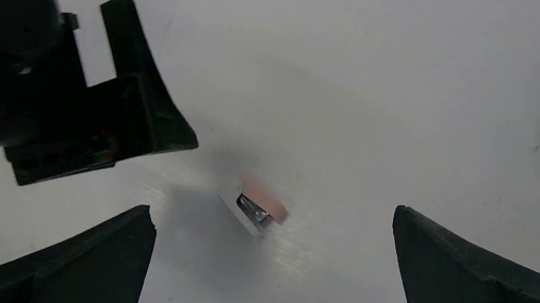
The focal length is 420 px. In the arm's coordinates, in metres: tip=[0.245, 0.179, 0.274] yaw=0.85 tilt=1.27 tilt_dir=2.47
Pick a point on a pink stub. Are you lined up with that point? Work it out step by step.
Pink stub: pixel (254, 189)
Where the gripper would land, going straight down: (321, 290)
Error right in the picture ≈ -0.061 m
Error up in the picture ≈ 0.091 m
Picture right, in the arm's axes = (cos(yaw), sin(yaw)) = (cos(0.85), sin(0.85)) = (0.660, 0.751)
Picture up, in the arm's axes = (-sin(yaw), cos(yaw)) = (-0.751, 0.660)
Move = error right · picture right + error up · picture up = -0.061 · (0.660, 0.751) + 0.091 · (-0.751, 0.660) = (-0.109, 0.014) m
New position = tip + move = (0.245, 0.179) + (-0.109, 0.014) = (0.136, 0.193) m
Distance to move = √((-0.109)² + 0.014²) = 0.110 m
Lined up (within 0.02 m)? 0.110 ≥ 0.02, so no
